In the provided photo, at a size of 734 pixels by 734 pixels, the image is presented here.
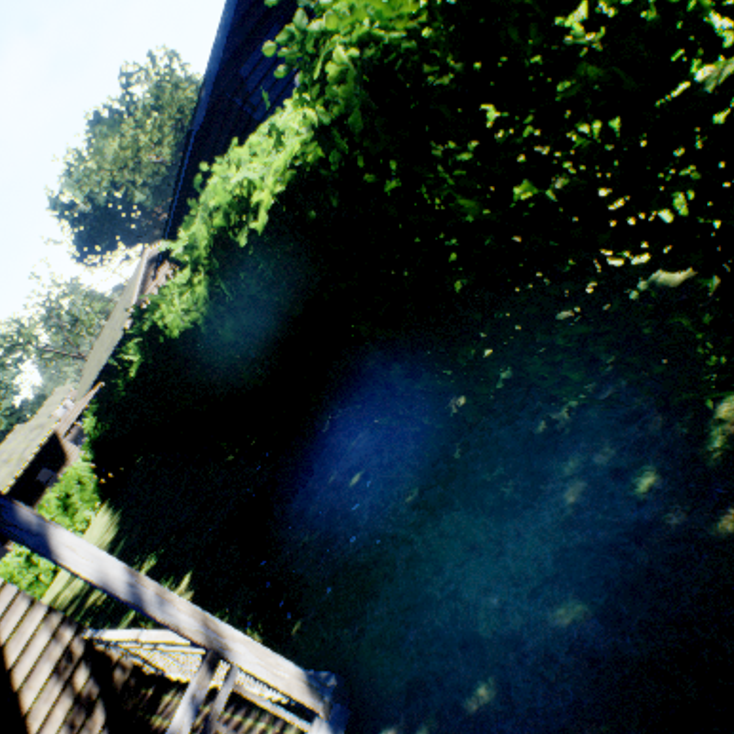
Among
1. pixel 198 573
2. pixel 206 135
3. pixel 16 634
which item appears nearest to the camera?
pixel 16 634

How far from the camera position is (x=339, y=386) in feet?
19.6

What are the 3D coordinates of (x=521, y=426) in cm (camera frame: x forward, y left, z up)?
(503, -121, -48)

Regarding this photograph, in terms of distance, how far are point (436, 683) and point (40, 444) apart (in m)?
37.5

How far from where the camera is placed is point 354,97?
2.54m

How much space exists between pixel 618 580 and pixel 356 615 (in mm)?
2475

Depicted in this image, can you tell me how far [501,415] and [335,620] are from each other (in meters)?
2.33

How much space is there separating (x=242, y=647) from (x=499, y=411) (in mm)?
2781

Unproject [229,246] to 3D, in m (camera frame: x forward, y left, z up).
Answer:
(4.80, 1.12, 0.97)

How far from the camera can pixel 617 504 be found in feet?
12.4

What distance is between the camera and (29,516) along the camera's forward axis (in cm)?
366

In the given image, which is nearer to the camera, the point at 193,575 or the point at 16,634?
the point at 16,634

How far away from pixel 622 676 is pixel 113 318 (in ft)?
165

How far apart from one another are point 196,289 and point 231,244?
89 centimetres

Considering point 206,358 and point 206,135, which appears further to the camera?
point 206,135

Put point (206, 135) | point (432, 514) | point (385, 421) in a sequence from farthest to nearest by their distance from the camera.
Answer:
point (206, 135)
point (385, 421)
point (432, 514)

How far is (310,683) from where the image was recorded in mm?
4351

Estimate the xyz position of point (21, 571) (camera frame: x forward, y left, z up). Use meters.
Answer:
(24.90, 15.03, -8.89)

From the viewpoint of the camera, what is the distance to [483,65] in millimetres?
2606

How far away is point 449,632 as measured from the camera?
4.21 metres

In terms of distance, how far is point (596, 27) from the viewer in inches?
78.7

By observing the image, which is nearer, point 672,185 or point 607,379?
point 672,185

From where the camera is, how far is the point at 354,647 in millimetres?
4948
